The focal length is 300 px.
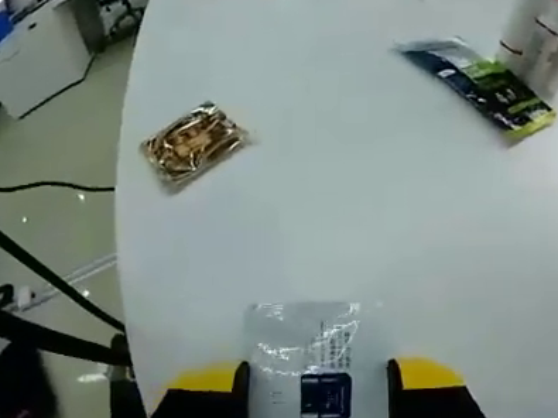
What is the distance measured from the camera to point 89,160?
4.201 ft

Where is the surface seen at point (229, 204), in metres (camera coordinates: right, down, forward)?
(-0.028, -0.003, 0.165)

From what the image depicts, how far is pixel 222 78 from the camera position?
238 mm

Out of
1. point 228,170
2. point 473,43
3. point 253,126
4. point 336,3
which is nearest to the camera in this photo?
point 228,170

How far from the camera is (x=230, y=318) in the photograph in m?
0.13

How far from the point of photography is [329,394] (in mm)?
107

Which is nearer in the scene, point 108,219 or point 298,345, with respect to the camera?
point 298,345

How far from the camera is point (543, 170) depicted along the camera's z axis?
6.42 inches

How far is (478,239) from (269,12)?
355 millimetres

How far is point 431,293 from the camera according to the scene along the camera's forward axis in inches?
5.02

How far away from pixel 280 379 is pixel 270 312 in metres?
0.03

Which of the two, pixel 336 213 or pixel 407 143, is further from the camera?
pixel 407 143

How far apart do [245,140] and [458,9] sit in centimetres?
47.2

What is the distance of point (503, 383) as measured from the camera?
9.6 cm

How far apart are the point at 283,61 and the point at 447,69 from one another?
0.15 m

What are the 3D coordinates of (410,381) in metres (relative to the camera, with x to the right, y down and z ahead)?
(0.042, 0.057, 0.079)

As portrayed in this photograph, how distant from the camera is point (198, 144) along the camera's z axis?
0.628 feet

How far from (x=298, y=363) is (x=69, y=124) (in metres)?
2.01

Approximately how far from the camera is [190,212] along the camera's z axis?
0.16 m

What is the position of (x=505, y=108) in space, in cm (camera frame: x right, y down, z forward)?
(19.4, -9.4, 19.6)

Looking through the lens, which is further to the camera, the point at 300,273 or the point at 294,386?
the point at 300,273

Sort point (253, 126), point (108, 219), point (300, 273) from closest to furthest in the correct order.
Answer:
1. point (300, 273)
2. point (253, 126)
3. point (108, 219)

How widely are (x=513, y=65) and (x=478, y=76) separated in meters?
0.06
